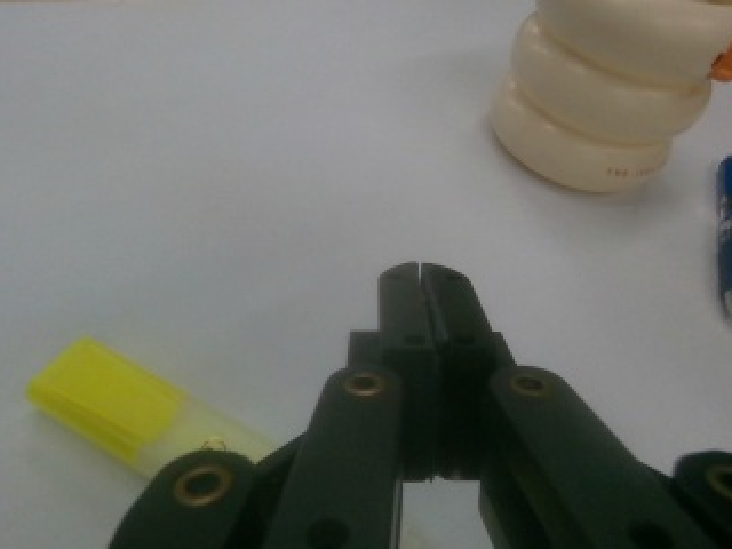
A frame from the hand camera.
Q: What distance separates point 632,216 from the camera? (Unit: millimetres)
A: 264
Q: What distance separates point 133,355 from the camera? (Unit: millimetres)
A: 168
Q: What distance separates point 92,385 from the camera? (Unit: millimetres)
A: 146
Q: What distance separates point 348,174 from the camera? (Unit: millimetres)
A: 247
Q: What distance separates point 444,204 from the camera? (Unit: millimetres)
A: 245
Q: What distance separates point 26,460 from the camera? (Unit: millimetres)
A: 142
